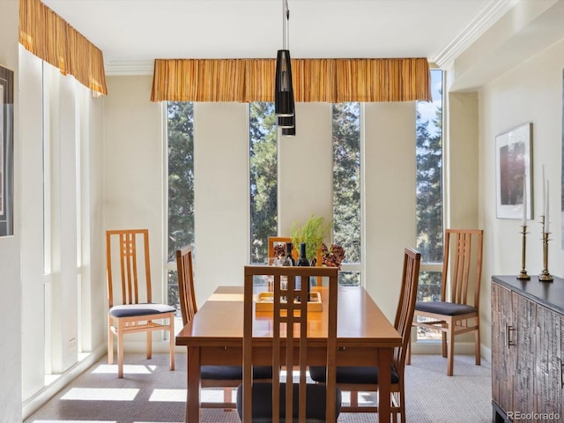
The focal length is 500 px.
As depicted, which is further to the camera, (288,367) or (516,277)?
(516,277)

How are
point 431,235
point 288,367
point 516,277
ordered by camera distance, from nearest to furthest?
point 288,367 → point 516,277 → point 431,235

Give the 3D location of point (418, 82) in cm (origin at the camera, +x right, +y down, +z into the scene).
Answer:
(126, -119, 460)

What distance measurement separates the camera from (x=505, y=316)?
292 cm

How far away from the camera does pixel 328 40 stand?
162 inches

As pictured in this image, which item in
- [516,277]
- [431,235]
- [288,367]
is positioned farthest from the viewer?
[431,235]

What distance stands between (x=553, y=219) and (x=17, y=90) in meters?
3.32

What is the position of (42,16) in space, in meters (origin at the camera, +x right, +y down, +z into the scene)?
(-1.61, -1.32, 3.37)

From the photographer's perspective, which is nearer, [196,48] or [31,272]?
[31,272]

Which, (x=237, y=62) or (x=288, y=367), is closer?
(x=288, y=367)

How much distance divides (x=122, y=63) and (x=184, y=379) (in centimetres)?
290

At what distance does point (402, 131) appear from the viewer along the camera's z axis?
4699mm

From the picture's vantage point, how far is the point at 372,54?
4527mm

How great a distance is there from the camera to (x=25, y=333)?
11.0 ft

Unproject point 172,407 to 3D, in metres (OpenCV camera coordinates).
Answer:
(-0.75, 1.35, 3.43)

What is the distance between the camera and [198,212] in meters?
4.74

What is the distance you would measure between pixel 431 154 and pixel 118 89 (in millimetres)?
3046

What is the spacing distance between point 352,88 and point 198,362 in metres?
3.15

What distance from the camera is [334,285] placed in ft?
6.32

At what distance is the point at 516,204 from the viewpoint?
3824 mm

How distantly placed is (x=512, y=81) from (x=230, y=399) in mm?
3179

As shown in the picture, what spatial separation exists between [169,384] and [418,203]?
9.00 ft

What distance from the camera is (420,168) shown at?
4758mm
